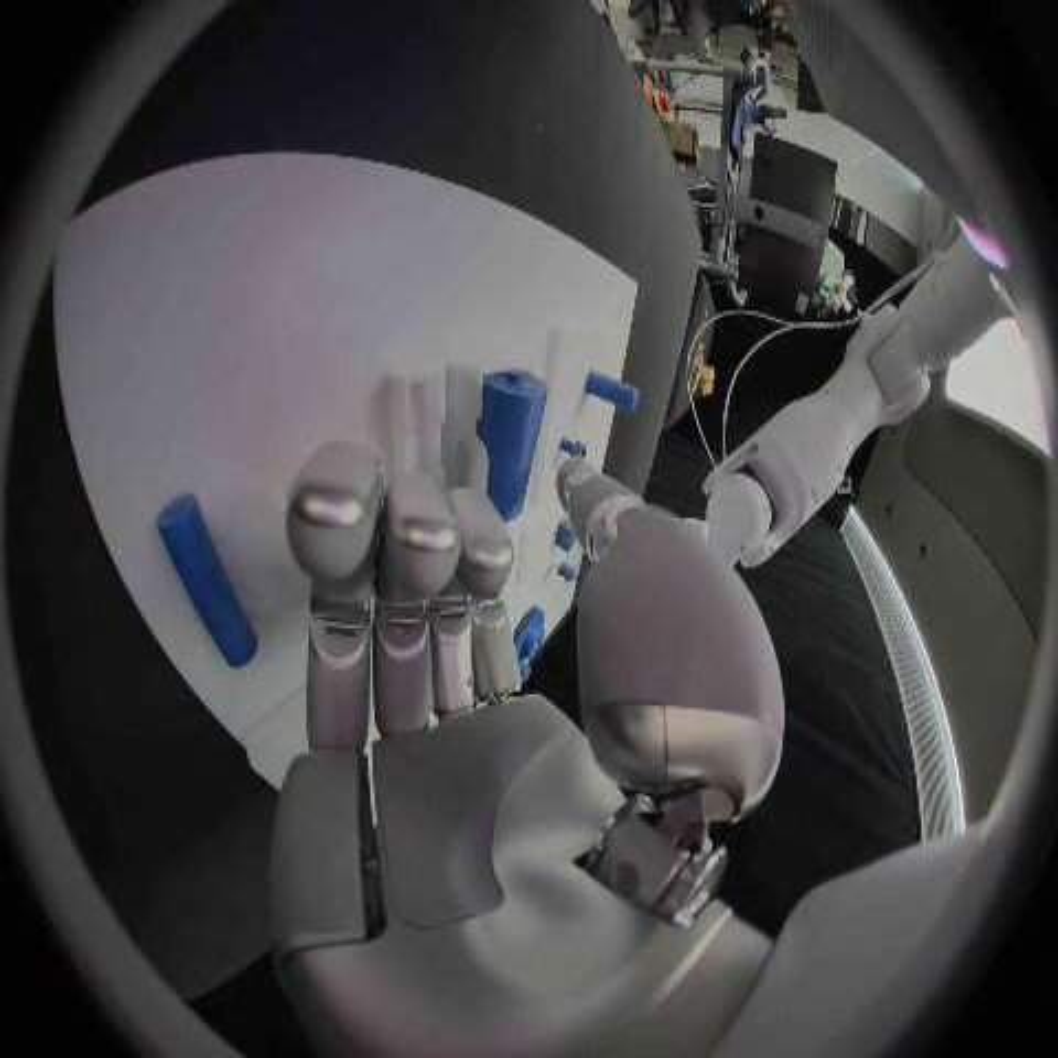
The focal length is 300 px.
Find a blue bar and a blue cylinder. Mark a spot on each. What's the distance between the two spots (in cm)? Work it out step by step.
Blue bar: at (627, 397), depth ~ 21.2 cm
Blue cylinder: at (512, 402), depth ~ 12.8 cm
Offset in the image plane ~ 9.2 cm
Depth offset = 21.2 - 12.8 = 8.4 cm
Total distance = sqrt(offset in the image plane**2 + depth offset**2) = sqrt(9.2**2 + 8.4**2) = 12.5 cm
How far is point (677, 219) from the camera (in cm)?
29.3
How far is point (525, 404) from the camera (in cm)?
13.0
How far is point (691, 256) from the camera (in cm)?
40.0
